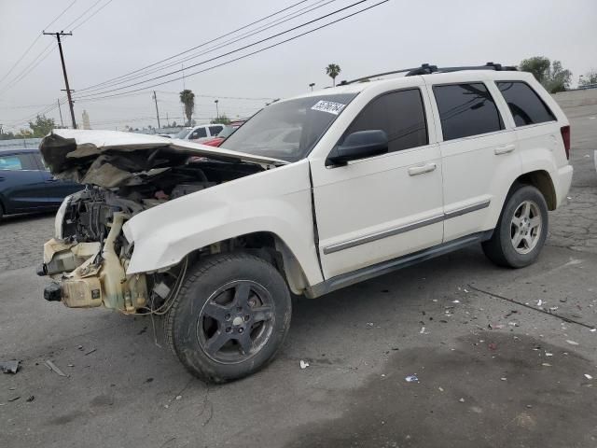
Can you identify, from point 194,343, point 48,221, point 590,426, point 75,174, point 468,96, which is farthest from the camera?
point 48,221

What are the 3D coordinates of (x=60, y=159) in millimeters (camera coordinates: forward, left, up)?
(3482, 1704, 463)

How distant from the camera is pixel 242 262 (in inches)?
125

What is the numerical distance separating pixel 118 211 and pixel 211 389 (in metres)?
1.41

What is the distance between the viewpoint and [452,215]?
4172 mm

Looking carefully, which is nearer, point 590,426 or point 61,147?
point 590,426

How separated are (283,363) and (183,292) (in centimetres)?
97

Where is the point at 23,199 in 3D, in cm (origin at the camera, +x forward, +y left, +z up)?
(1031, 582, 52)

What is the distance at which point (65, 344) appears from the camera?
13.4 feet

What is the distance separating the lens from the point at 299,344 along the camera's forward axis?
376 centimetres

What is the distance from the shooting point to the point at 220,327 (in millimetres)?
3162

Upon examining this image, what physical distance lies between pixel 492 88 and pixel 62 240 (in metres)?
4.07

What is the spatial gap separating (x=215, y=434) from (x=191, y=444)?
0.46 ft

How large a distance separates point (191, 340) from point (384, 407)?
1239 millimetres

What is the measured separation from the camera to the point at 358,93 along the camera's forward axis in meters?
3.78

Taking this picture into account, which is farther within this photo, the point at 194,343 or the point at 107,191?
the point at 107,191

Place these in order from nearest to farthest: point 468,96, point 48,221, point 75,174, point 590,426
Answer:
point 590,426 < point 75,174 < point 468,96 < point 48,221

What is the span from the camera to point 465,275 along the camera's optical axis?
4.98 meters

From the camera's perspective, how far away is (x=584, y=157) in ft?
39.6

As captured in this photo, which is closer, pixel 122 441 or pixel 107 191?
pixel 122 441

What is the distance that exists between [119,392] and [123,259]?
91 cm

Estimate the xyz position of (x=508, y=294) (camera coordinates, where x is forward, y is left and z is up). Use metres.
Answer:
(4.43, -1.91, -0.64)

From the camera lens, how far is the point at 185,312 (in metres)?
2.99
